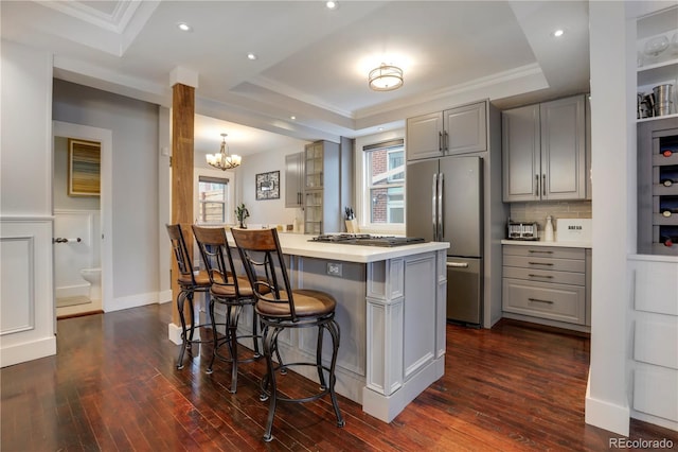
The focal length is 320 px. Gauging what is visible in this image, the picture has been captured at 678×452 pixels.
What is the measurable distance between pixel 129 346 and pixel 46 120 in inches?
80.2

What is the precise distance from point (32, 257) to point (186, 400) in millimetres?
1874

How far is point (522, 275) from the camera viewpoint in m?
3.55

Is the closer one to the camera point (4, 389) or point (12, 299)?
point (4, 389)

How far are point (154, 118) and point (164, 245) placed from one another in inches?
66.5

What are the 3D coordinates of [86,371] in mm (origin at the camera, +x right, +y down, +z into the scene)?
(-1859, 1072, 2381)

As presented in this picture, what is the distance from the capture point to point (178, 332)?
294 cm

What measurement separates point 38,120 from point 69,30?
770mm

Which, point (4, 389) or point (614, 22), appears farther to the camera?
point (4, 389)

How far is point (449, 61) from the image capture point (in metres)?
3.21

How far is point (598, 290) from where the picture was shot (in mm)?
1755

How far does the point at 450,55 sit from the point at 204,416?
3.50 metres

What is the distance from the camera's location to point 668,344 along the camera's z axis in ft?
5.58

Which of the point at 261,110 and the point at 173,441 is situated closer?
the point at 173,441

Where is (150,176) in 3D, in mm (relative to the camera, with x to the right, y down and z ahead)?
(-2479, -649, 4266)

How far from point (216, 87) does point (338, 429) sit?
328 centimetres

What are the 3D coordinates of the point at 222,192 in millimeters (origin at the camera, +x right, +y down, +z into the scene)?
(-2825, -813, 7879)

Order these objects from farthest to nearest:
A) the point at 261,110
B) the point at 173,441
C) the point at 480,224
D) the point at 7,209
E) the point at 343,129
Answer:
the point at 343,129
the point at 261,110
the point at 480,224
the point at 7,209
the point at 173,441

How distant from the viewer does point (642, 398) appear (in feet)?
5.82

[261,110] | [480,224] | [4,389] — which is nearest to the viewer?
[4,389]

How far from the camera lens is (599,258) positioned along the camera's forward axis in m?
1.75

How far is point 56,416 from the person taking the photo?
1.84 meters

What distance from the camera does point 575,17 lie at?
207 cm
